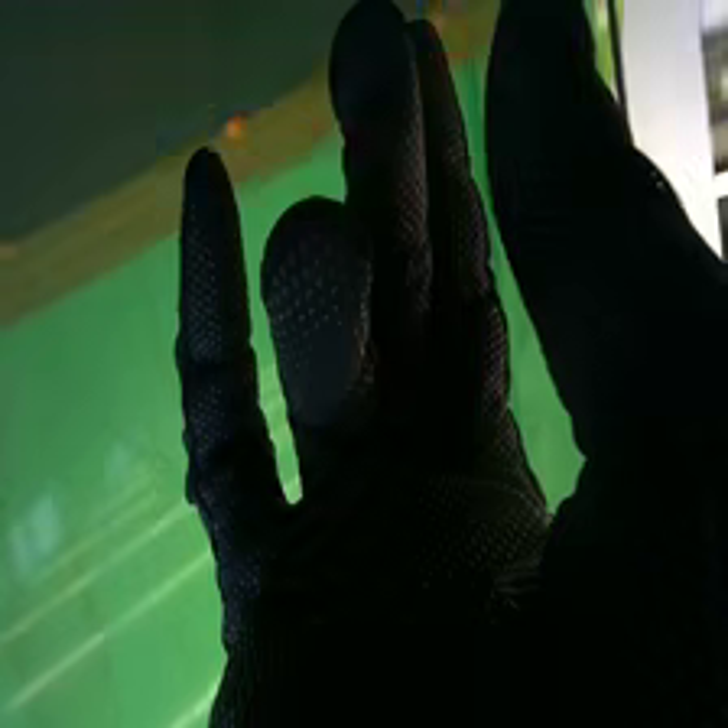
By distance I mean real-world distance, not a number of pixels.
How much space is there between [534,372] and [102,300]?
91.0 centimetres

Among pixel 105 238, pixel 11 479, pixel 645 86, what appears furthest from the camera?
pixel 645 86

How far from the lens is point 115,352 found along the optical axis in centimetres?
66.5

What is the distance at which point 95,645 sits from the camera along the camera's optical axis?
2.279ft

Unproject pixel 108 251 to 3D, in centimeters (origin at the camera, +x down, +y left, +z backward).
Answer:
(-4.9, 20.8, -29.3)

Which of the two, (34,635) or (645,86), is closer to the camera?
(34,635)

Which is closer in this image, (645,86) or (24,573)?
(24,573)

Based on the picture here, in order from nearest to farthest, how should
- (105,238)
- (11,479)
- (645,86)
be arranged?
(105,238) → (11,479) → (645,86)

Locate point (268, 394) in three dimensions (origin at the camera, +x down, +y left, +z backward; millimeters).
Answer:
(38, 197, -728)

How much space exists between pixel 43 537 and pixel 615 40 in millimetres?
1348

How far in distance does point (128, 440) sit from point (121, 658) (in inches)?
9.66

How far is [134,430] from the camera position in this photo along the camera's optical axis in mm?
682

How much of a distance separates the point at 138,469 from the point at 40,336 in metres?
0.204

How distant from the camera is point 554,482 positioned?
93.1 centimetres

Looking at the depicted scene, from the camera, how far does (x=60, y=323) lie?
64.3cm

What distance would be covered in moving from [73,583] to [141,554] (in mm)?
119

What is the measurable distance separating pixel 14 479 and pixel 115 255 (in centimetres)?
55.8

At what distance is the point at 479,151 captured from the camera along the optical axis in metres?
0.797

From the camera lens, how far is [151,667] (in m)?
0.720

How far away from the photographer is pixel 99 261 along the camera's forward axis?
0.979ft

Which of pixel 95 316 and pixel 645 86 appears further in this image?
pixel 645 86

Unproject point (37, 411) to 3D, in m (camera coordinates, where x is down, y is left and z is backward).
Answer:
(0.050, 0.584, -0.643)

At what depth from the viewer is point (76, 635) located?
2.247 feet
